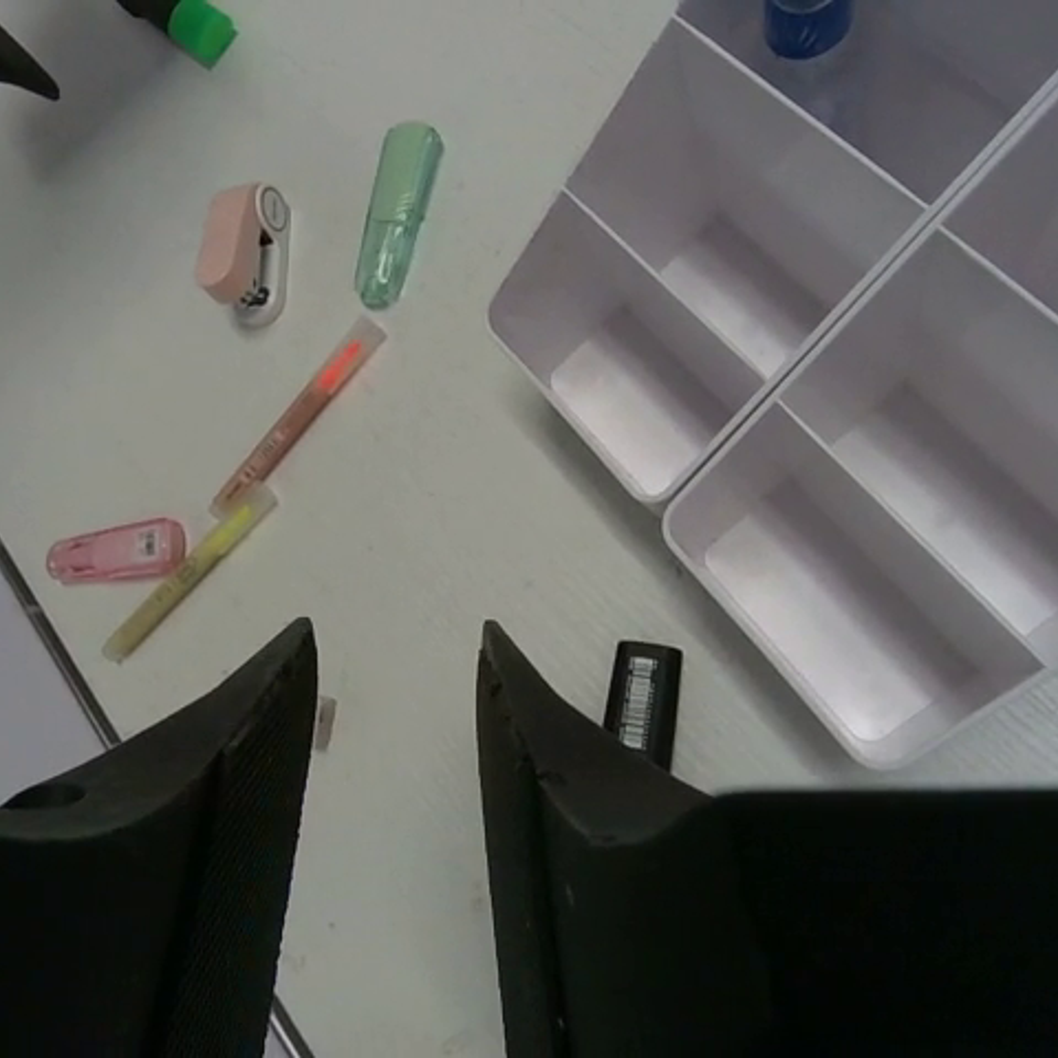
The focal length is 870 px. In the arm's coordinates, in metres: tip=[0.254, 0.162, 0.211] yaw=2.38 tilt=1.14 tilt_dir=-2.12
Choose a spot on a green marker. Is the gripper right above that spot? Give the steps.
Green marker: at (395, 179)
Spot straight below the gripper: (624, 684)
Error right in the image: about -0.096 m
Error up in the image: about 0.229 m
Image right, in the arm's axes = (cos(yaw), sin(yaw)) = (cos(2.38), sin(2.38)) = (-0.724, 0.690)
Image up, in the arm's axes = (-sin(yaw), cos(yaw)) = (-0.690, -0.724)
Move = error right * image right + error up * image up = -0.096 * (-0.724, 0.690) + 0.229 * (-0.690, -0.724) = (-0.089, -0.232) m
New position = tip + move = (0.254, 0.162) + (-0.089, -0.232) = (0.165, -0.070) m
Length of the move = sqrt((-0.089)^2 + (-0.232)^2) = 0.248 m
Lined up (within 0.02 m)? 0.248 >= 0.02, so no
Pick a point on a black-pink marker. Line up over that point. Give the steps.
Black-pink marker: at (642, 695)
Spot straight below the gripper: (624, 684)
Error right in the image: about 0.006 m
Error up in the image: about -0.004 m
Image right, in the arm's axes = (cos(yaw), sin(yaw)) = (cos(2.38), sin(2.38)) = (-0.724, 0.690)
Image up, in the arm's axes = (-sin(yaw), cos(yaw)) = (-0.690, -0.724)
Move = error right * image right + error up * image up = 0.006 * (-0.724, 0.690) + (-0.004) * (-0.690, -0.724) = (-0.002, 0.007) m
New position = tip + move = (0.254, 0.162) + (-0.002, 0.007) = (0.252, 0.169) m
Length of the move = sqrt((-0.002)^2 + 0.007^2) = 0.007 m
Lined up to begin with (within 0.02 m)? 0.007 < 0.02, so yes
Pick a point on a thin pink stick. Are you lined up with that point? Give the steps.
Thin pink stick: at (300, 413)
Spot straight below the gripper: (624, 684)
Error right in the image: about -0.146 m
Error up in the image: about 0.126 m
Image right, in the arm's axes = (cos(yaw), sin(yaw)) = (cos(2.38), sin(2.38)) = (-0.724, 0.690)
Image up, in the arm's axes = (-sin(yaw), cos(yaw)) = (-0.690, -0.724)
Move = error right * image right + error up * image up = -0.146 * (-0.724, 0.690) + 0.126 * (-0.690, -0.724) = (0.019, -0.192) m
New position = tip + move = (0.254, 0.162) + (0.019, -0.192) = (0.273, -0.030) m
Length of the move = sqrt(0.019^2 + (-0.192)^2) = 0.193 m
Lined up (within 0.02 m)? 0.193 >= 0.02, so no
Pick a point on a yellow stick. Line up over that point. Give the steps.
Yellow stick: at (188, 574)
Spot straight below the gripper: (624, 684)
Error right in the image: about -0.208 m
Error up in the image: about 0.054 m
Image right, in the arm's axes = (cos(yaw), sin(yaw)) = (cos(2.38), sin(2.38)) = (-0.724, 0.690)
Image up, in the arm's axes = (-sin(yaw), cos(yaw)) = (-0.690, -0.724)
Move = error right * image right + error up * image up = -0.208 * (-0.724, 0.690) + 0.054 * (-0.690, -0.724) = (0.113, -0.183) m
New position = tip + move = (0.254, 0.162) + (0.113, -0.183) = (0.367, -0.021) m
Length of the move = sqrt(0.113^2 + (-0.183)^2) = 0.215 m
Lined up to begin with (within 0.02 m)? 0.215 >= 0.02, so no
